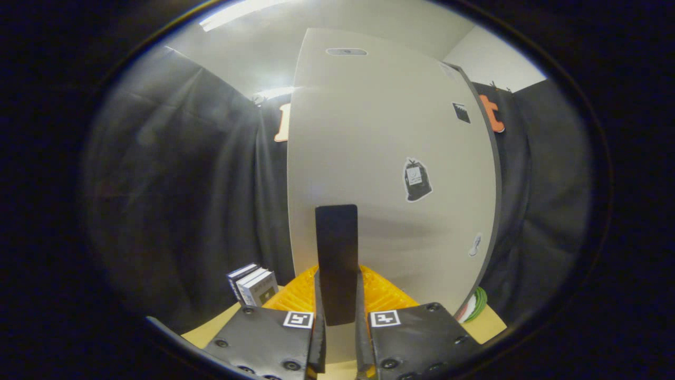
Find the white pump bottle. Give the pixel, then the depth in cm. I don't see any white pump bottle in this image.
